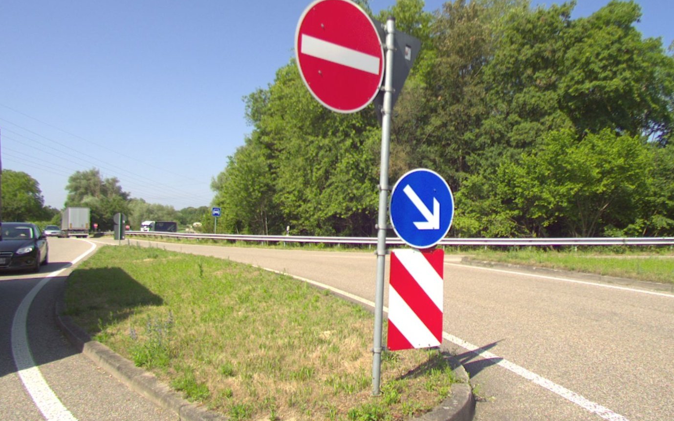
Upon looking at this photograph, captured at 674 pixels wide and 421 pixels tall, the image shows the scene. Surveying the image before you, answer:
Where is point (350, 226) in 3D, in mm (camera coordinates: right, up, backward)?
(1032, -1182, -36150)

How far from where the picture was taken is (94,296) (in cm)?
916

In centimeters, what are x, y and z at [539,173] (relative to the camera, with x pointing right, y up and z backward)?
(1174, 212, -2766)

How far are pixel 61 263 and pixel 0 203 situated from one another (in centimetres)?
810

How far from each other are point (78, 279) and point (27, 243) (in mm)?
3920

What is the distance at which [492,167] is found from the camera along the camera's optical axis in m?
33.2

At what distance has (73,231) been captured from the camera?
65.2 metres

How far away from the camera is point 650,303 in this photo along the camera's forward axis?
7987 mm

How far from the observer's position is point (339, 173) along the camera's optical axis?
3140cm

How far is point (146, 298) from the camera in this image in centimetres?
808

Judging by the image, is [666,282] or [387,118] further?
[387,118]

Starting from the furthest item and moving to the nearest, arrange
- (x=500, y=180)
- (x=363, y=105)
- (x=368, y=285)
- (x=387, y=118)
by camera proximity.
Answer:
(x=387, y=118)
(x=500, y=180)
(x=368, y=285)
(x=363, y=105)

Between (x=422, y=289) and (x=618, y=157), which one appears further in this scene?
(x=618, y=157)

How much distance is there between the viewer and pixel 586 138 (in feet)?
105

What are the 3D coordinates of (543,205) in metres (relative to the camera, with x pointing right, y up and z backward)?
(12.14, 0.29, -28.04)

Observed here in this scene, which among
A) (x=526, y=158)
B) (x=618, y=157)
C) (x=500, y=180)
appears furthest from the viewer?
(x=500, y=180)

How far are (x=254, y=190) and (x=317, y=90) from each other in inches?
1510

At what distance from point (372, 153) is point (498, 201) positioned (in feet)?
30.8

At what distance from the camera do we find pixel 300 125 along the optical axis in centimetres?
4081

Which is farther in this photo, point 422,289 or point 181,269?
point 181,269

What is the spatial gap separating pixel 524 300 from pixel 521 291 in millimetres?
1145

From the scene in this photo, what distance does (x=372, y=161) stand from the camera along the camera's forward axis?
105 feet

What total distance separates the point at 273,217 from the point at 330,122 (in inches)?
478
